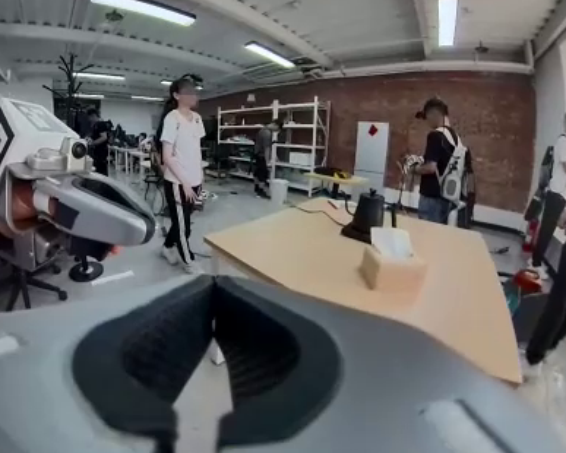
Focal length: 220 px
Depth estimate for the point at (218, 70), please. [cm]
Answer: 414.1 centimetres
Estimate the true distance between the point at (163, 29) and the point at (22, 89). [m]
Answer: 4.009 metres
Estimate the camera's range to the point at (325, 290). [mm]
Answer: 654 millimetres
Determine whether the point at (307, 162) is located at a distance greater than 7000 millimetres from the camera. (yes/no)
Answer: no
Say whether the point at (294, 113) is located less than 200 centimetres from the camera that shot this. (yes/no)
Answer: no
